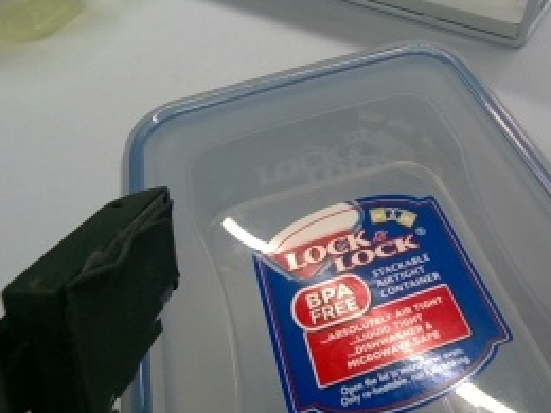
Looking at the picture, what's the actual width of the red-and-blue label at (376, 299) (mm)?
Answer:
50mm
If you measured straight from the red-and-blue label at (376, 299) to the blue-edged lid at (350, 214) with a ruler, what would you get (mm)?
Answer:
24mm
